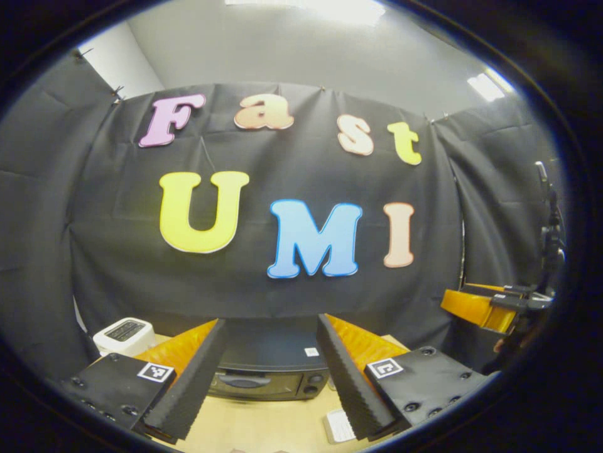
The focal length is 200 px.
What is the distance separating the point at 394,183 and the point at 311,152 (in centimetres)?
42.3

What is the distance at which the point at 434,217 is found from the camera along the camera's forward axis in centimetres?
89.8

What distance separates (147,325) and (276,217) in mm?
648

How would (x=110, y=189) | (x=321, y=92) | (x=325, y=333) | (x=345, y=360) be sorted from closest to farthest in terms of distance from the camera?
1. (x=345, y=360)
2. (x=325, y=333)
3. (x=110, y=189)
4. (x=321, y=92)

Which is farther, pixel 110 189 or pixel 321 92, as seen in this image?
pixel 321 92

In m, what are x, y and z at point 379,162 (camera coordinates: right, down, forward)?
(0.367, -0.329, 0.840)

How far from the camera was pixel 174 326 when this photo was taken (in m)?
0.640

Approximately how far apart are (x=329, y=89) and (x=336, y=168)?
507 millimetres

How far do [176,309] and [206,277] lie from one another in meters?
0.226

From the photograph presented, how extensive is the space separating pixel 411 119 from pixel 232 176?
3.462 feet

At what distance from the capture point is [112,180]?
579mm

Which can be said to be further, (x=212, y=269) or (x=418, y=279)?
(x=418, y=279)

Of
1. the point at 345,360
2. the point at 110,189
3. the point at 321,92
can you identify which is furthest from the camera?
the point at 321,92

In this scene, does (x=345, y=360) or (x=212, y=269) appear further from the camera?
(x=212, y=269)

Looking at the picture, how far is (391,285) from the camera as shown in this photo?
2.796 ft

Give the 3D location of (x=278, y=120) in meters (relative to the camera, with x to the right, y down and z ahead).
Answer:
(-0.078, -0.520, 0.756)

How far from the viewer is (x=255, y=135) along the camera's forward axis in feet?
2.409

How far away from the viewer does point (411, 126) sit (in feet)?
2.892

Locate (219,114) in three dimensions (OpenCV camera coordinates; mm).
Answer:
(-331, -562, 700)

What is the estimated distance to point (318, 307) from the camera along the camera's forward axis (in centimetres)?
77.4

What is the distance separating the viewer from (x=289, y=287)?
75.4 centimetres

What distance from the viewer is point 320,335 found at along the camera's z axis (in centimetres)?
13.2

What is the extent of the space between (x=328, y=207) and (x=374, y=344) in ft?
2.380
